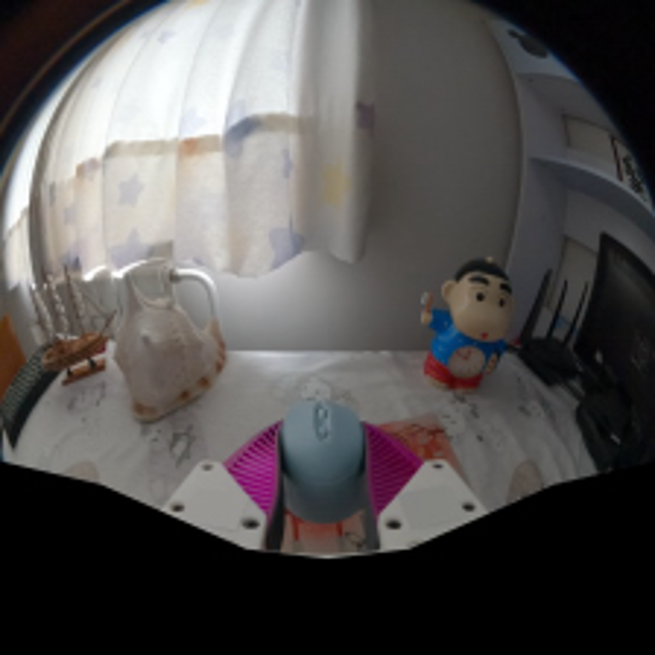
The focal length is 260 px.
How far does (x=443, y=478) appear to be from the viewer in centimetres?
8.2

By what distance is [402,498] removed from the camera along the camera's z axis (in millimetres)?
74

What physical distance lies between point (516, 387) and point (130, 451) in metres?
0.67

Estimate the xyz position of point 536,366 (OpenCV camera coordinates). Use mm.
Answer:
(475, 93, 427)

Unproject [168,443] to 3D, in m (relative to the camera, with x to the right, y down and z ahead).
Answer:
(-0.211, 0.154, 0.262)

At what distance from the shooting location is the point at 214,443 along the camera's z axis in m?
0.28

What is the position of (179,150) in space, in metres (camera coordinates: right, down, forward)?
(-0.299, -0.355, 0.353)

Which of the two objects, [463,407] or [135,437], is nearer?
[135,437]

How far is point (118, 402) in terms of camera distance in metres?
0.29

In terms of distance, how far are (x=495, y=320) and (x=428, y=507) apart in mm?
315

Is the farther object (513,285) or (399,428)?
(513,285)

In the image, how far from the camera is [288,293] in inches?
25.25

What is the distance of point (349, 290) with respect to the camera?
647 mm

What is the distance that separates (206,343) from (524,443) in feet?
1.78

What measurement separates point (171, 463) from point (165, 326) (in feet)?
0.59

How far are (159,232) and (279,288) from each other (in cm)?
36.3

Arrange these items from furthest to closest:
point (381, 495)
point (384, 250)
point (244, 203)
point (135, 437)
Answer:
point (384, 250)
point (244, 203)
point (135, 437)
point (381, 495)

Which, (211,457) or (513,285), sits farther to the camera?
(513,285)

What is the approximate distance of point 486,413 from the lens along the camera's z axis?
347 millimetres

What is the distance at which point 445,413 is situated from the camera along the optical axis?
35.2 cm

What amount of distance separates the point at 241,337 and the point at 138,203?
1.575ft

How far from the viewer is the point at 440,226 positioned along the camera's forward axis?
0.57 m

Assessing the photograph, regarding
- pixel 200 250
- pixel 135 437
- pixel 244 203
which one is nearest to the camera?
pixel 135 437
